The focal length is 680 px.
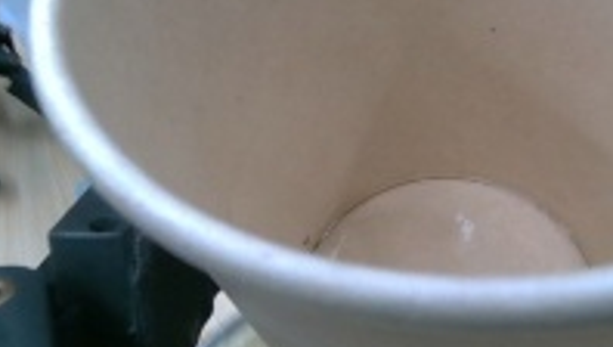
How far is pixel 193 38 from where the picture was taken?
0.087 m

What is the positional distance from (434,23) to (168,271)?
0.218 feet

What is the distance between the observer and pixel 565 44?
108mm

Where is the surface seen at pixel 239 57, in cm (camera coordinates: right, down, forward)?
(-0.9, -1.7, 9.6)

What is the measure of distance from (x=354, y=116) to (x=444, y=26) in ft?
0.088

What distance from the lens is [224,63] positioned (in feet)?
0.307

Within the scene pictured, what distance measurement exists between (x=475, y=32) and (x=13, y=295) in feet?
0.278

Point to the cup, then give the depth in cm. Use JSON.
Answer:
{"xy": [472, 35], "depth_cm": 11.9}

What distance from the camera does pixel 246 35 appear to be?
0.096m

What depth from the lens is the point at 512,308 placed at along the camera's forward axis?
0.041 meters

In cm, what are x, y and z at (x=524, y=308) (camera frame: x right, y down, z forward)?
(1.3, 0.8, 4.1)

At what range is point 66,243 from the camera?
0.243 feet

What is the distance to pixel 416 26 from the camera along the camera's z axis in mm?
119

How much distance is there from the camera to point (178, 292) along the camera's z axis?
0.082m
